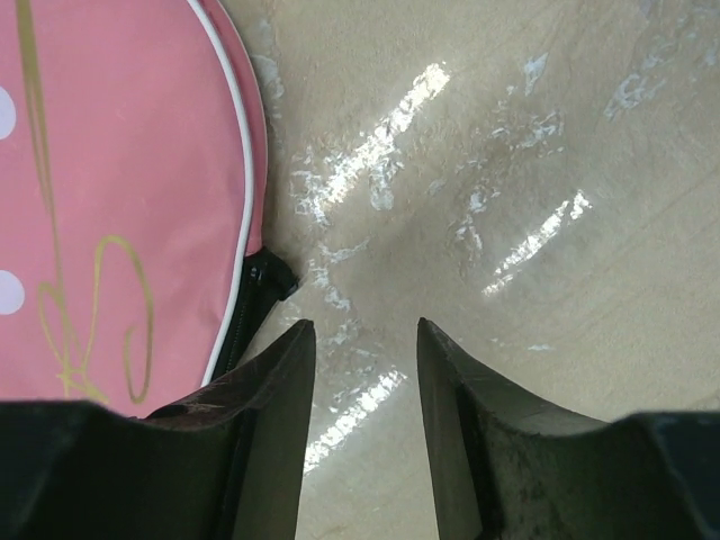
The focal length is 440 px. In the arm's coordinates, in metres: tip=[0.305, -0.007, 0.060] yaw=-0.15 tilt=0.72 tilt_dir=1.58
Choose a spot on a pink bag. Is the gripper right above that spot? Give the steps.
Pink bag: at (133, 145)
Where the gripper would land: (381, 300)
Gap right in the image ~ -0.093 m
Gap up in the image ~ 0.065 m
Image right, in the arm's axes = (cos(yaw), sin(yaw)) = (cos(-0.15), sin(-0.15)) = (0.989, -0.149)
Image up, in the arm's axes = (-sin(yaw), cos(yaw)) = (0.149, 0.989)
Move = gap right * image right + gap up * image up = -0.093 * (0.989, -0.149) + 0.065 * (0.149, 0.989) = (-0.082, 0.078) m
Target = tip + move = (0.305, -0.007) + (-0.082, 0.078) = (0.223, 0.071) m
Distance to move = sqrt((-0.082)**2 + 0.078**2) = 0.113 m
Lined up (within 0.02 m)? 0.113 >= 0.02, so no
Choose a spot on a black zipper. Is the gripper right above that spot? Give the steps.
Black zipper: at (268, 281)
Where the gripper would land: (381, 300)
Gap right in the image ~ -0.045 m
Gap up in the image ~ 0.010 m
Image right, in the arm's axes = (cos(yaw), sin(yaw)) = (cos(-0.15), sin(-0.15)) = (0.989, -0.149)
Image up, in the arm's axes = (-sin(yaw), cos(yaw)) = (0.149, 0.989)
Move = gap right * image right + gap up * image up = -0.045 * (0.989, -0.149) + 0.010 * (0.149, 0.989) = (-0.043, 0.017) m
Target = tip + move = (0.305, -0.007) + (-0.043, 0.017) = (0.262, 0.010) m
Distance to move = sqrt((-0.043)**2 + 0.017**2) = 0.046 m
Lined up (within 0.02 m)? 0.046 >= 0.02, so no
